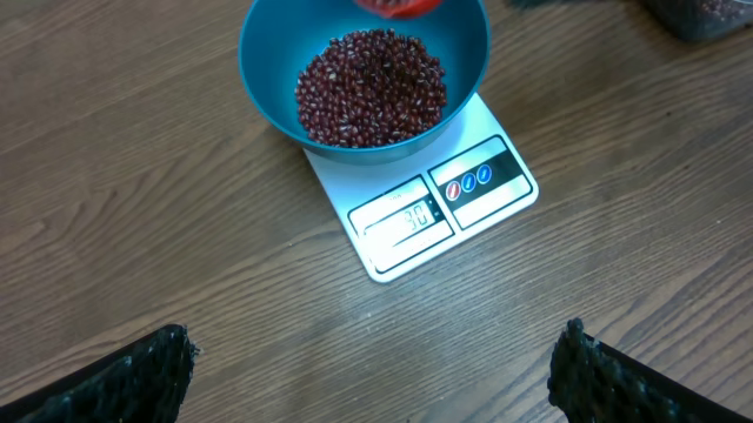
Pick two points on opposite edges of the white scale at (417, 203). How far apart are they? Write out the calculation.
Physical size ~ 15.0 cm
Opposite edges: (341, 220), (503, 133)
Apparent size = sqrt((503 - 341)**2 + (220 - 133)**2) = 184 px
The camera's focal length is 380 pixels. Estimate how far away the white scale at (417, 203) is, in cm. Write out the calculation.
Distance = focal length * physical size / apparent size = 380 * 15.0 / 184 = 31.0 cm
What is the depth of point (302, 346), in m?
0.30
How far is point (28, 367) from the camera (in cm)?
30.7
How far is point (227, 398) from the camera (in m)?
0.29
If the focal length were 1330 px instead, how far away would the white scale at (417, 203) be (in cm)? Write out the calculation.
Distance = focal length * physical size / apparent size = 1330 * 15.0 / 184 = 108.4 cm
